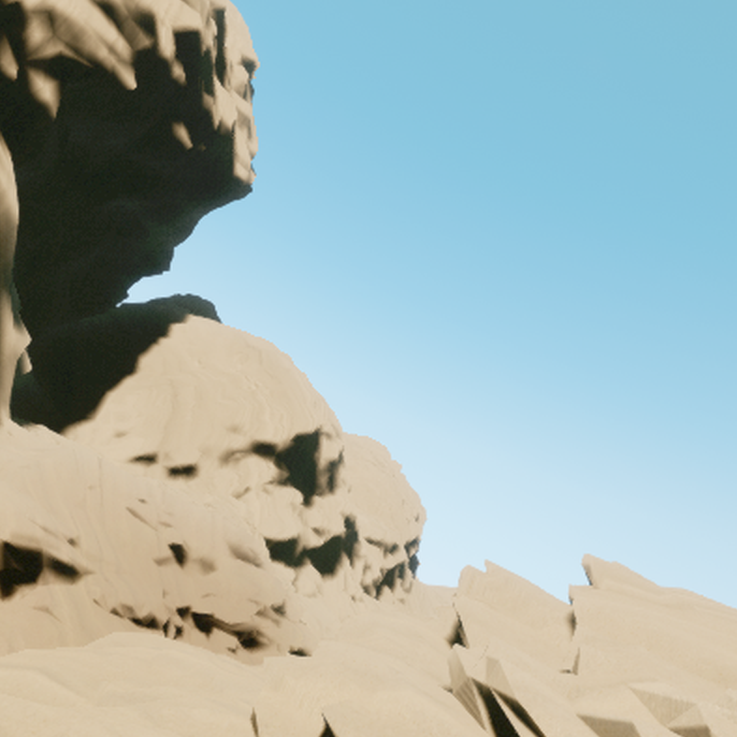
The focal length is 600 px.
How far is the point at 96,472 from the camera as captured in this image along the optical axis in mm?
18573

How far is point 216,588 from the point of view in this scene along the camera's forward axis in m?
21.9

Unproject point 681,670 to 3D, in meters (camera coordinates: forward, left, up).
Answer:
(5.92, -2.72, -2.60)

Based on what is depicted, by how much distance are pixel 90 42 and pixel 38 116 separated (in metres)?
4.31

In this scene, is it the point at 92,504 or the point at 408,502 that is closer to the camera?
the point at 92,504

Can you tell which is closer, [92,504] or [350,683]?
[350,683]

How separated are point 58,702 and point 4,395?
18.3 m

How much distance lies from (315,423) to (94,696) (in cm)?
2904

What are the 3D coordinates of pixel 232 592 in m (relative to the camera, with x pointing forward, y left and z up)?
(22.39, 5.01, -7.83)

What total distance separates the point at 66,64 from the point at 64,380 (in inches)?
573

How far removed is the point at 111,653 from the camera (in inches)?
306

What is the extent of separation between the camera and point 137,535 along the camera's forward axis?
19140mm

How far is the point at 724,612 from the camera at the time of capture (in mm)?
8592

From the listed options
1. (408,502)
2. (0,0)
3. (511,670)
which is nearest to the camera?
(511,670)

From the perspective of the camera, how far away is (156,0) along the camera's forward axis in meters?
28.1

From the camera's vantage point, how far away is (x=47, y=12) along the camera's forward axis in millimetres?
21243

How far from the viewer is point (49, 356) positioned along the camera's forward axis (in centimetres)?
2814

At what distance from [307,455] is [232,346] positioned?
7928mm

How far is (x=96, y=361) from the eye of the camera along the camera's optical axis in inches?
1197

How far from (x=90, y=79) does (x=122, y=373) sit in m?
14.3

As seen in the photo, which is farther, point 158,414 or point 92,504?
point 158,414

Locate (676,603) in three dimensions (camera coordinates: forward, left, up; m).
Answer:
(8.34, -3.82, -2.87)

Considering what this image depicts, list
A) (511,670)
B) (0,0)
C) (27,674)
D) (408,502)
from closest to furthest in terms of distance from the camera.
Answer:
1. (511,670)
2. (27,674)
3. (0,0)
4. (408,502)
